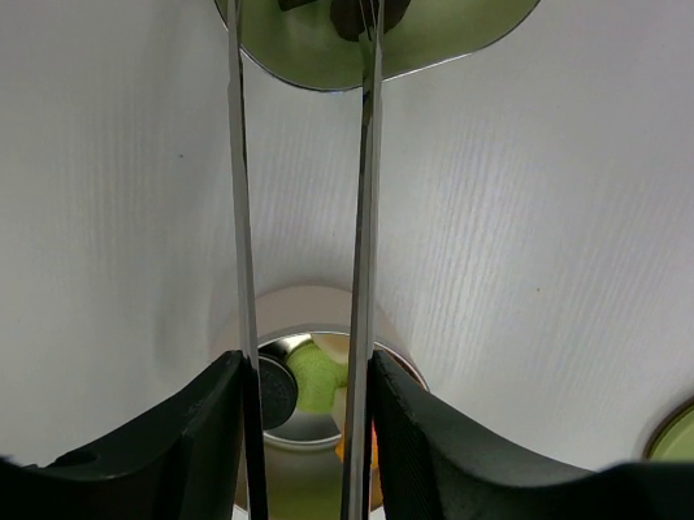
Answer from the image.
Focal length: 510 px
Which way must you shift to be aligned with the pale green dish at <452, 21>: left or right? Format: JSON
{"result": "right"}
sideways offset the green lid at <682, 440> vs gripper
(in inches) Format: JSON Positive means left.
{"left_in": -9.6}
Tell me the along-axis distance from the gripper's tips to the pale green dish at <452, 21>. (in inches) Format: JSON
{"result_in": 6.2}
